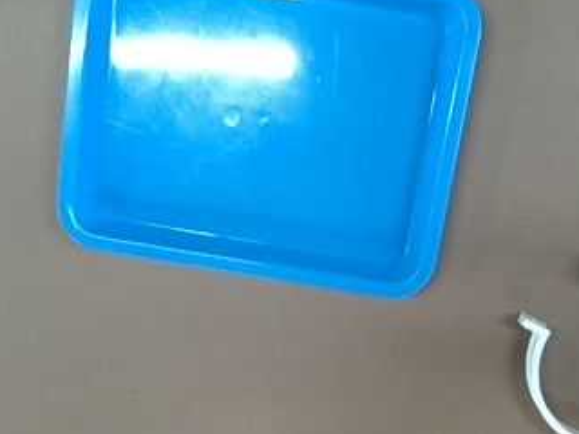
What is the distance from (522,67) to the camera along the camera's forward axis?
1.975 ft

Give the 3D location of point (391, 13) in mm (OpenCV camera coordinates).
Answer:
(87, -171, 605)

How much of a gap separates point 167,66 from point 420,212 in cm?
25.4

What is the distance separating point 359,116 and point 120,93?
0.211m

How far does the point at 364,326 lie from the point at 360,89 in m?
0.212

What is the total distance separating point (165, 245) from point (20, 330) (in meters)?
0.175

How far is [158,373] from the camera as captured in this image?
0.664 metres

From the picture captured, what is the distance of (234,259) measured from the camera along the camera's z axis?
0.615 meters

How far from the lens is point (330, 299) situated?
2.102 ft

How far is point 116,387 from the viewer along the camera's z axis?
0.670m

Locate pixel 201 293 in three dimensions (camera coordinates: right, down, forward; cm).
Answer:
(-8.1, 7.2, 65.1)

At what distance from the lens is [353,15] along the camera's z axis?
0.609 meters

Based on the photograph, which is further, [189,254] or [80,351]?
[80,351]

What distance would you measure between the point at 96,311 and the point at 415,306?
297 millimetres

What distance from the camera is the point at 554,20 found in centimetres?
59.5

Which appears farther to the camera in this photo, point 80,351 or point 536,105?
point 80,351

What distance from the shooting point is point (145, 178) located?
0.641 metres

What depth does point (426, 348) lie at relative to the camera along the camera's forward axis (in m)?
0.639

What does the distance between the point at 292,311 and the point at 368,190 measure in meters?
0.131

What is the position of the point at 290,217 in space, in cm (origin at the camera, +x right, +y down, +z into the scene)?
(0.1, 0.2, 63.4)

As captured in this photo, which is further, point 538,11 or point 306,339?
point 306,339
